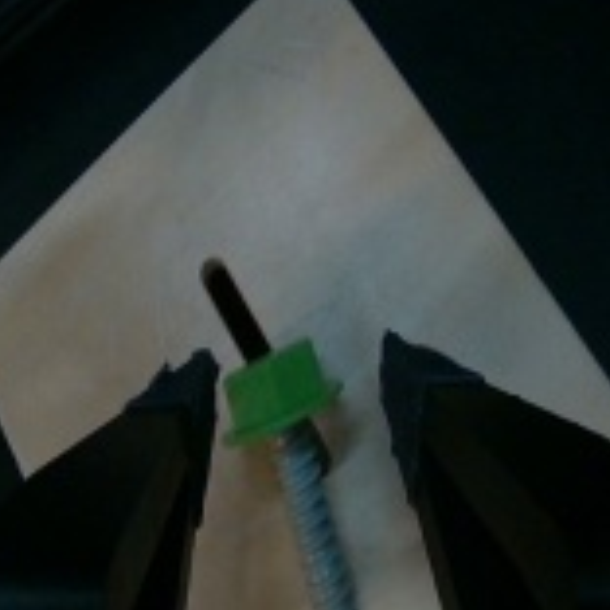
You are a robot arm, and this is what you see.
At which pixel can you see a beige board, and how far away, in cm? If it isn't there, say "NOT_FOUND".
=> [353, 154], 27.2 cm
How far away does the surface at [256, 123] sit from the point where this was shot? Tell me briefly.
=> Roughly 28.0 cm.
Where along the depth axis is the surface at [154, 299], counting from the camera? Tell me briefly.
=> Depth: 26.6 cm.
